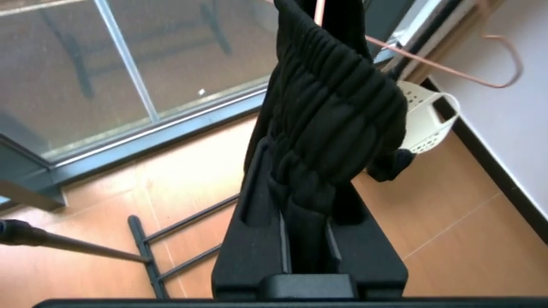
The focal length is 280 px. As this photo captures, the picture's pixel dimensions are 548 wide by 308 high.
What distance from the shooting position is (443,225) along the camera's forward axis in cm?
136.3

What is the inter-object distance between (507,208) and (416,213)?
1.740 feet

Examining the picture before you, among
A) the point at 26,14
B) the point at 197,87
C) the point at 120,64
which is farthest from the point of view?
the point at 197,87

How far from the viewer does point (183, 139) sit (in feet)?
4.303

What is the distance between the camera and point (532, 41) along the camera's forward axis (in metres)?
1.173

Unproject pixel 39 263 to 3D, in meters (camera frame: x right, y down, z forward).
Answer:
(-0.876, 0.414, 1.048)

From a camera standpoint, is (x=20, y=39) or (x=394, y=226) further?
(x=394, y=226)

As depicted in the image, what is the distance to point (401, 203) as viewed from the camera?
1379 millimetres

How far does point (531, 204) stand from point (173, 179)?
174.5cm

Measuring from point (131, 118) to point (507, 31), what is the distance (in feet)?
5.556

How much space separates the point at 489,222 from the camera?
4.596 ft

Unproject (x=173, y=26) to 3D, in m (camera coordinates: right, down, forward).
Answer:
(-0.308, -0.406, 0.873)

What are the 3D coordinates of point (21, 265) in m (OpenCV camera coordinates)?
(-0.935, 0.416, 1.039)

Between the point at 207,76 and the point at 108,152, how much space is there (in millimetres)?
538

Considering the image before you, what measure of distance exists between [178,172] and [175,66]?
469mm

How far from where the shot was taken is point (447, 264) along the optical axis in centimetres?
128.5

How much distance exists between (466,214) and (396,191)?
377mm

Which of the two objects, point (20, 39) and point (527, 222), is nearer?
point (20, 39)

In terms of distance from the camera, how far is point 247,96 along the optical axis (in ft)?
4.646

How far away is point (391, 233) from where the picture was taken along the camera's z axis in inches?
51.56

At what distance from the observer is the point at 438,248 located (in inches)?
51.63

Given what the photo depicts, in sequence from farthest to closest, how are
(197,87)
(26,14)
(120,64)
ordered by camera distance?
(197,87) > (120,64) > (26,14)

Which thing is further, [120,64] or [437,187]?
[437,187]
